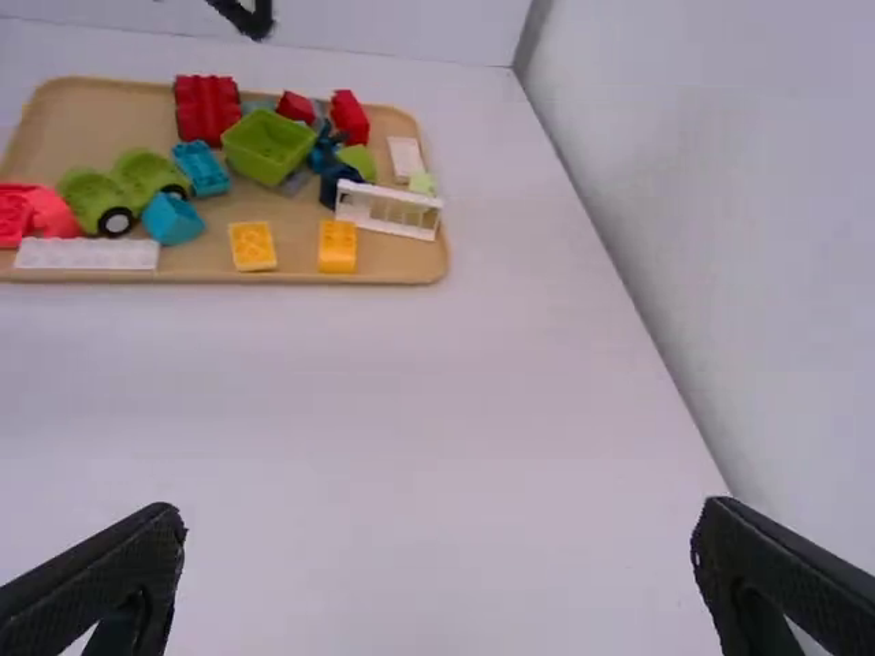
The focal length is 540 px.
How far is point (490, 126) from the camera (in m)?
0.668
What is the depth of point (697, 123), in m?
0.482
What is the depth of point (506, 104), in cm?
70.8
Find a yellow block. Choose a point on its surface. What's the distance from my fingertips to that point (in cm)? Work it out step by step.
Where the fingertips would meet: at (443, 530), depth ≈ 9.5 cm
Yellow block: at (253, 252), depth ≈ 43.7 cm
Forward = object depth - fingertip depth = 43.7 - 9.5 = 34.2 cm
Right of the fingertips ≈ -15.2 cm
Down from the fingertips ≈ -10.2 cm
Total distance = sqrt(forward^2 + right^2 + down^2) = sqrt(34.2^2 + (-15.2)^2 + (-10.2)^2) = 38.8 cm
